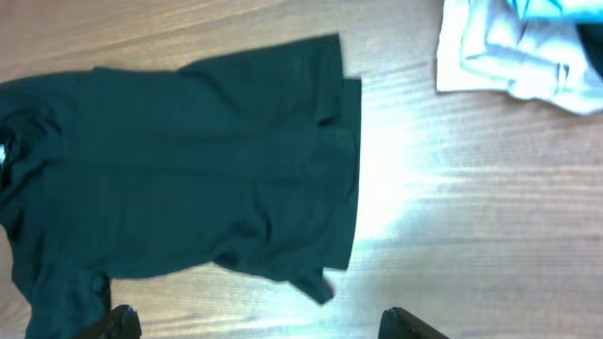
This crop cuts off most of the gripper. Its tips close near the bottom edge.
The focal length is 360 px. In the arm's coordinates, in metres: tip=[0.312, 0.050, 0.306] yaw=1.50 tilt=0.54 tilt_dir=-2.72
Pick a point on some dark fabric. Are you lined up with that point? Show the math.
Dark fabric: at (593, 42)
Spot straight below the gripper: (336, 238)
Gap right in the image ≈ 0.200 m
Gap up in the image ≈ 0.161 m
Image right, in the arm's axes = (cos(yaw), sin(yaw)) = (cos(1.50), sin(1.50)) = (0.071, 0.997)
Image up, in the arm's axes = (-sin(yaw), cos(yaw)) = (-0.997, 0.071)
Move = gap right * image right + gap up * image up = 0.200 * (0.071, 0.997) + 0.161 * (-0.997, 0.071) = (-0.146, 0.211) m
New position = tip + move = (0.312, 0.050) + (-0.146, 0.211) = (0.166, 0.261) m
Distance to move = sqrt((-0.146)^2 + 0.211^2) = 0.257 m
Lined up (within 0.02 m)? 0.257 >= 0.02, so no
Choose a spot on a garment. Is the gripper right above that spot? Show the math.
Garment: at (155, 173)
Spot straight below the gripper: (336, 238)
Gap right in the image ≈ -0.234 m
Gap up in the image ≈ 0.080 m
Image right, in the arm's axes = (cos(yaw), sin(yaw)) = (cos(1.50), sin(1.50)) = (0.071, 0.997)
Image up, in the arm's axes = (-sin(yaw), cos(yaw)) = (-0.997, 0.071)
Move = gap right * image right + gap up * image up = -0.234 * (0.071, 0.997) + 0.080 * (-0.997, 0.071) = (-0.096, -0.228) m
New position = tip + move = (0.312, 0.050) + (-0.096, -0.228) = (0.216, -0.178) m
Distance to move = sqrt((-0.096)^2 + (-0.228)^2) = 0.247 m
Lined up (within 0.02 m)? 0.247 >= 0.02, so no
